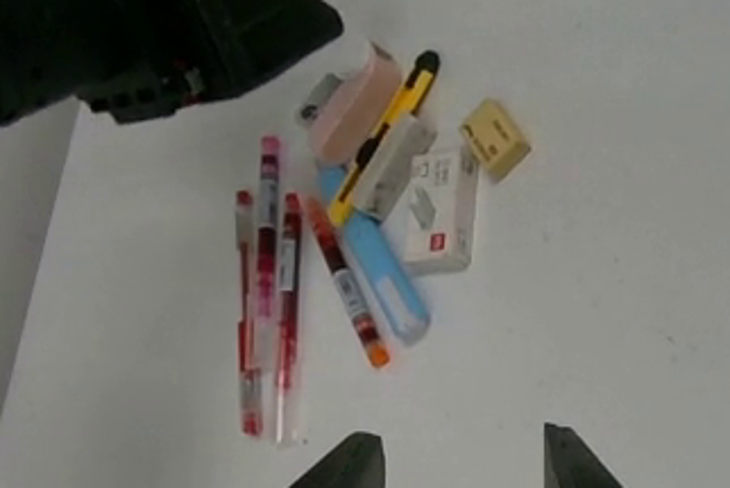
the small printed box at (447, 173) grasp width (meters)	0.033
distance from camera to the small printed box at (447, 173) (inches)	17.1
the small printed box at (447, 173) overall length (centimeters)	5.8
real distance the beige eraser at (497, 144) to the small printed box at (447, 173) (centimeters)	3.2
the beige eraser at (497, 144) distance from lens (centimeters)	41.5
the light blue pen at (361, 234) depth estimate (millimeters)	460
